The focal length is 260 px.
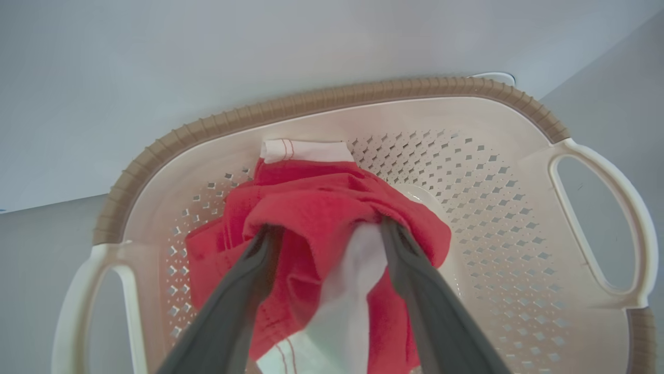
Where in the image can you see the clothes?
(321,202)

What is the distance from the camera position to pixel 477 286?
0.735ft

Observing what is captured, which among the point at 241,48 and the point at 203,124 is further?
the point at 203,124

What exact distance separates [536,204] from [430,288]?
15.6 cm

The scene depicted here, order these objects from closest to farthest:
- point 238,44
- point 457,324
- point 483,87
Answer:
point 457,324 < point 238,44 < point 483,87

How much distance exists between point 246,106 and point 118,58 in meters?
0.065

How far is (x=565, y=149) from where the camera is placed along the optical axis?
15.0 centimetres

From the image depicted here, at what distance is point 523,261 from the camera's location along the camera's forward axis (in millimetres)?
187

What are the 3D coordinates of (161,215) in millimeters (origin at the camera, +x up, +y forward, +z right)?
(-24, 167, -112)

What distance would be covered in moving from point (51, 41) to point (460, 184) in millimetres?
264

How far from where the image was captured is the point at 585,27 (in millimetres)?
156

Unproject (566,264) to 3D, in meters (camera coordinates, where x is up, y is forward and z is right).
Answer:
(-0.055, 0.159, 0.155)

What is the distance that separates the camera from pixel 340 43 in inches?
5.02

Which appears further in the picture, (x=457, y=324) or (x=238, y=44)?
(x=238, y=44)

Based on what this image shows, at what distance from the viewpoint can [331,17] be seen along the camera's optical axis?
0.112 meters

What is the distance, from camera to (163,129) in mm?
161

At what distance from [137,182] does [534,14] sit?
24.8 centimetres

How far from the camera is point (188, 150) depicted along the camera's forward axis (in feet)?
0.507
